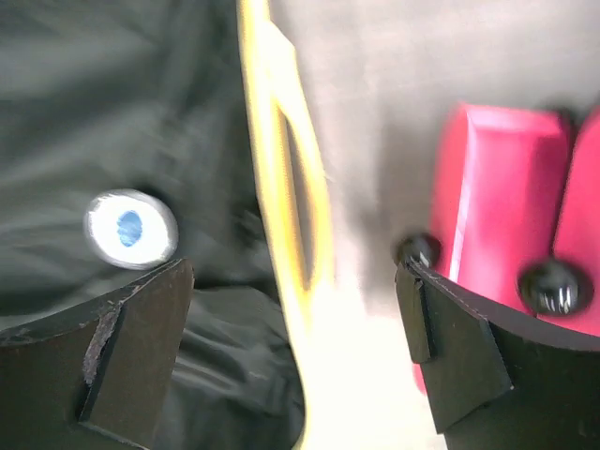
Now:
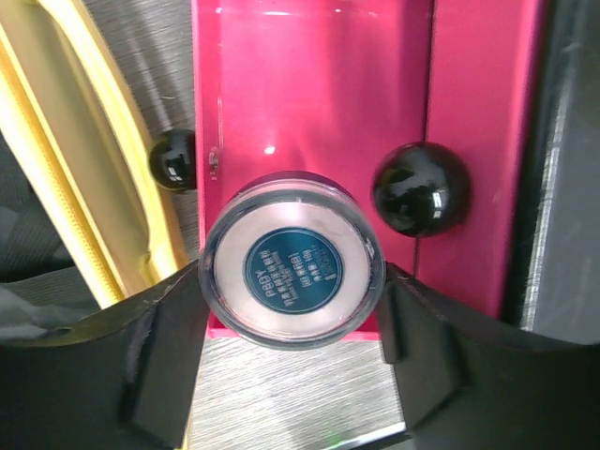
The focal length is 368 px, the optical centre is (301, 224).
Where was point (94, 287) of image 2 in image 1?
[287, 308]
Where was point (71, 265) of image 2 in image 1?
[236, 286]
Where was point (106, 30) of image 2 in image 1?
hidden
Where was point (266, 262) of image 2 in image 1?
hidden
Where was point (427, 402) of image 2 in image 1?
on the gripper
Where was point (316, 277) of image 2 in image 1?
hidden
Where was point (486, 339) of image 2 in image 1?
on the gripper
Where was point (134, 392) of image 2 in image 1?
on the gripper
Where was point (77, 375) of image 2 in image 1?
on the gripper
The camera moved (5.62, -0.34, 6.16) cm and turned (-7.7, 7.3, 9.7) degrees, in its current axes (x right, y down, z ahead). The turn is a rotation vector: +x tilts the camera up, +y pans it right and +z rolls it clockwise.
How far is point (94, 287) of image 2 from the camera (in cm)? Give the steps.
In image 1: (287, 308)
Lens distortion: small
With the camera's turn undone = (287, 308) rotated by (7.7, -7.3, -9.7) degrees = (251, 263)
Shift in x = 251 − 94 = 157 px
Pixels from centre = 251 − 301 = -50 px
Depth = (focal length × move right − pixels from centre × move ahead) / shift = (368 × 5.62 − (-50) × 6.16) / 157 = (2068.16 − (-308)) / 157 = 2376.16 / 157 = 15.1 cm
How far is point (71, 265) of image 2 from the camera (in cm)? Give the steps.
In image 1: (236, 286)
Lens distortion: small
With the camera's turn undone = (236, 286) rotated by (7.7, -7.3, -9.7) degrees = (195, 251)
Shift in x = 195 − 71 = 124 px
Pixels from centre = 195 − 301 = -106 px
Depth = (focal length × move right − pixels from centre × move ahead) / shift = (368 × 5.62 − (-106) × 6.16) / 124 = (2068.16 − (-652.96)) / 124 = 2721.12 / 124 = 21.9 cm
